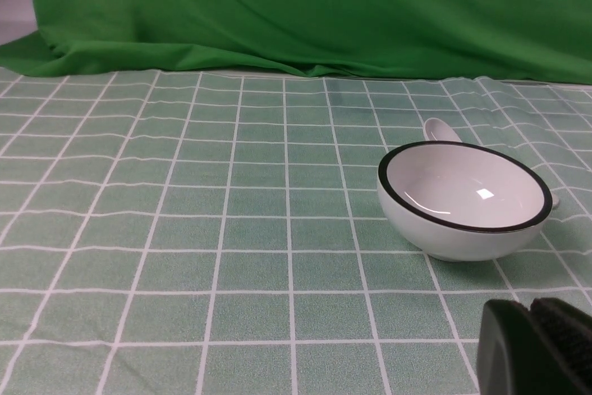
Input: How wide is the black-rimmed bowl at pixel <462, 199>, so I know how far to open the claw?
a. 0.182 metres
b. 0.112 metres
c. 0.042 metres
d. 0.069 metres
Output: b.
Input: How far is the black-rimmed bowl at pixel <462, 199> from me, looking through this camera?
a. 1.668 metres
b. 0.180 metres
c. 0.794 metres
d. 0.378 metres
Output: d.
